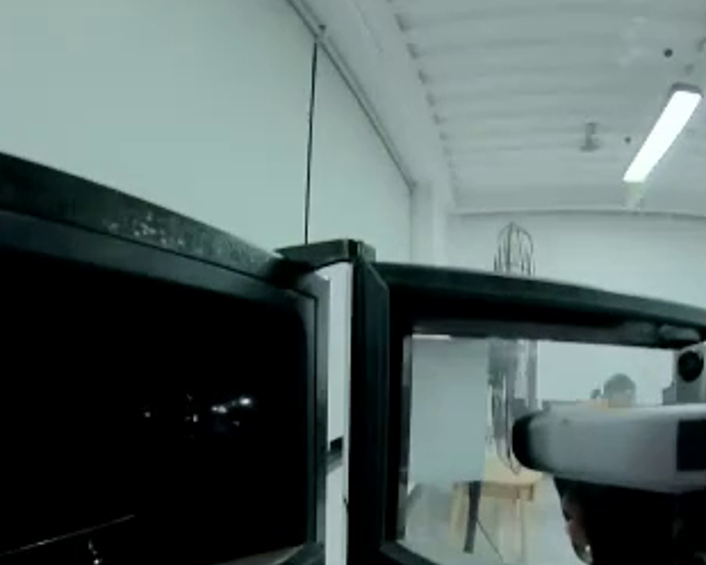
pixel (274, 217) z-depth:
1.3 meters.
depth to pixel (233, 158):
1.1 meters.
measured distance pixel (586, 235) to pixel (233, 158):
3.9 meters.
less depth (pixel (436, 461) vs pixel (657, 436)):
Pixel (657, 436).
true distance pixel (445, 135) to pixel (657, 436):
3.5 meters.
